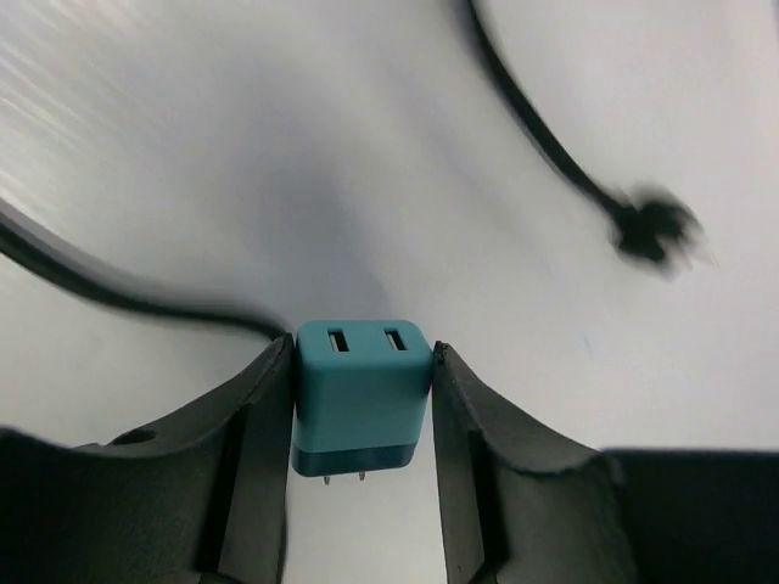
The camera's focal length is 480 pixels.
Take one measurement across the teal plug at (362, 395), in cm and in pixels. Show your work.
True size ≈ 4.9 cm
Edges: (362, 321), (362, 473)
Size in pixels = 473 - 321 = 152 px
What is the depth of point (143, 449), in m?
0.064
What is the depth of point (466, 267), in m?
0.217
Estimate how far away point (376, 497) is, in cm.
25.8
